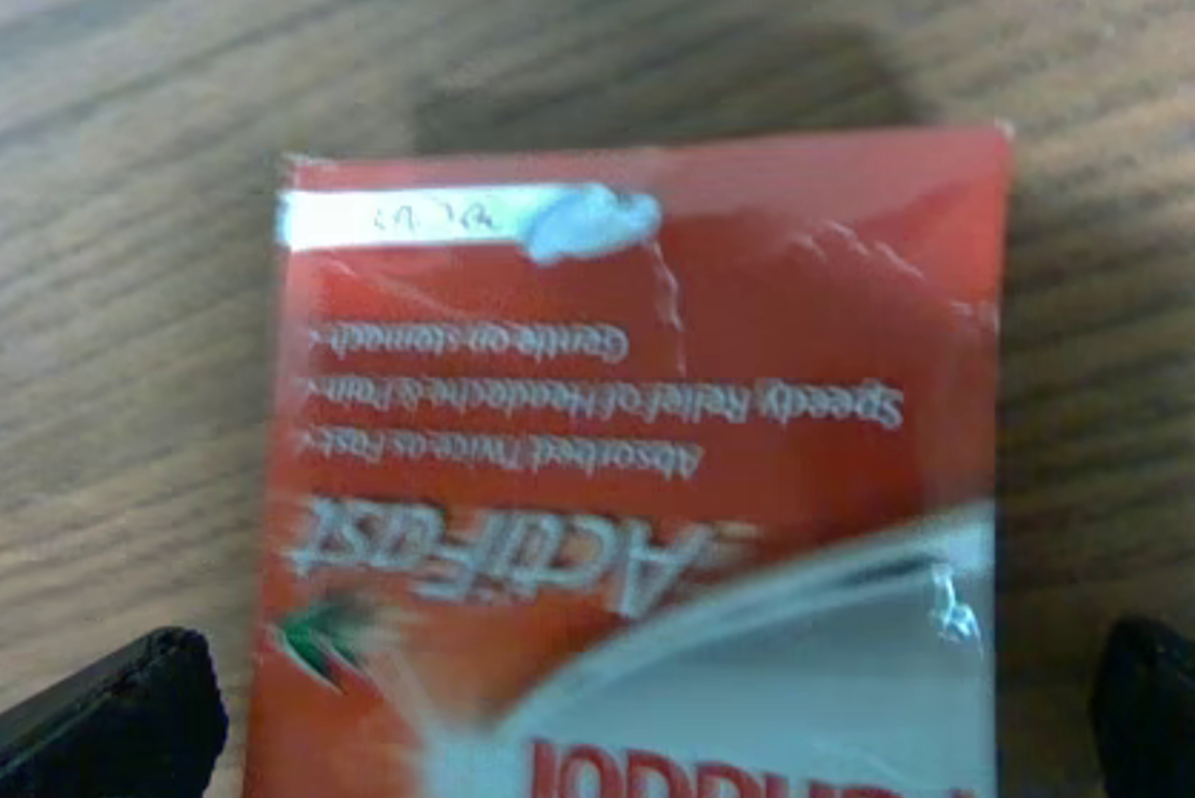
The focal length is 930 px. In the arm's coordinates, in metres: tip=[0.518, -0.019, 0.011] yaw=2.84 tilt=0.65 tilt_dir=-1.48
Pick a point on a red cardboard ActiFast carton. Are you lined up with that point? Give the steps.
Red cardboard ActiFast carton: pixel (624, 633)
Where the gripper would land if lowered vertically: (628, 673)
Error right in the picture ≈ 0.004 m
Error up in the picture ≈ 0.007 m
Picture right, in the arm's axes = (cos(yaw), sin(yaw)) = (cos(2.84), sin(2.84)) = (-0.955, 0.297)
Picture up, in the arm's axes = (-sin(yaw), cos(yaw)) = (-0.297, -0.955)
Move = error right × picture right + error up × picture up = 0.004 × (-0.955, 0.297) + 0.007 × (-0.297, -0.955) = (-0.006, -0.005) m
Goal = tip + move = (0.518, -0.019) + (-0.006, -0.005) = (0.512, -0.024) m
Length of the move = √((-0.006)² + (-0.005)²) = 0.008 m
Lined up (within 0.02 m)? 0.008 < 0.02, so yes
